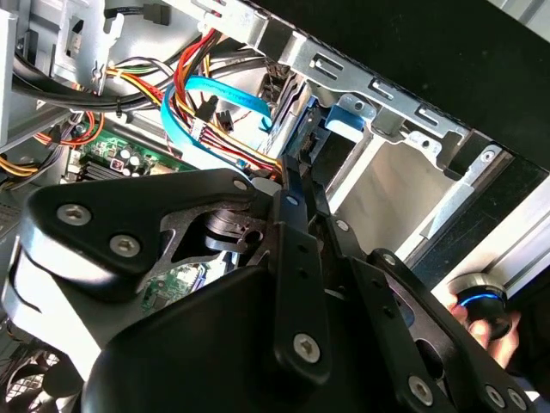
From the lens, pixel (64, 203) is about 7.3cm away.
The camera's distance to pixel (44, 44) is greater than its distance to pixel (80, 212) by 19.4cm.
Between pixel (80, 212) and pixel (44, 44), the distance is 27.2cm.
